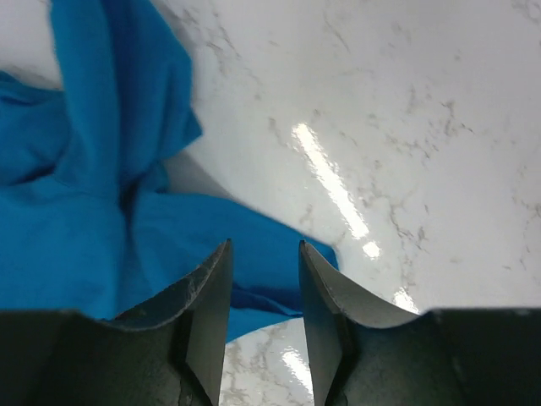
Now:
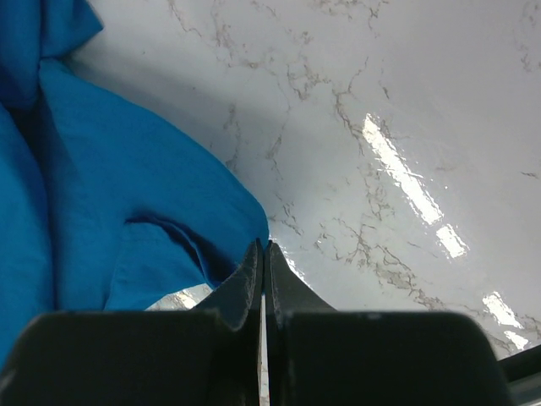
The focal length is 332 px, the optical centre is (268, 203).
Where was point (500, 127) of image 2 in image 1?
[494, 237]
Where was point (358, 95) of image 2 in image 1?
[407, 208]
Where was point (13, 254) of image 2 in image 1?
hidden
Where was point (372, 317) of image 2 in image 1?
on the gripper
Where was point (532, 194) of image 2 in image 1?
[506, 279]
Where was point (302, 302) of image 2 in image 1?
on the gripper
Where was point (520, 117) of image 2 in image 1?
[506, 232]
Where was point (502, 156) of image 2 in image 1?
[492, 255]
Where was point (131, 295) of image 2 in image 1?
hidden
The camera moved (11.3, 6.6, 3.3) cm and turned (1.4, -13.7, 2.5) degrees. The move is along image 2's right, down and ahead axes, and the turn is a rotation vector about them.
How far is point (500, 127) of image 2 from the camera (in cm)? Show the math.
Same point in image 1: (494, 237)
Lens distortion: small
Corrected for the turn = (494, 237) rotated by (-1.4, 13.7, -2.5) degrees = (639, 240)
Parallax in x = 639 − 500 = 139 px
Pixels from centre = 639 − 268 = 371 px
Depth = (focal length × move right − pixels from centre × move ahead) / parallax = (332 × 11.3 − 371 × 3.3) / 139 = (3751.6 − 1224.3) / 139 = 2527.3 / 139 = 18.2 cm
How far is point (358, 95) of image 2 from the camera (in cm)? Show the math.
Same point in image 1: (407, 208)
Lens distortion: small
Corrected for the turn = (407, 208) rotated by (-1.4, 13.7, -2.5) degrees = (513, 209)
Parallax in x = 513 − 358 = 155 px
Pixels from centre = 513 − 268 = 245 px
Depth = (focal length × move right − pixels from centre × move ahead) / parallax = (332 × 11.3 − 245 × 3.3) / 155 = (3751.6 − 808.5) / 155 = 2943.1 / 155 = 19.0 cm
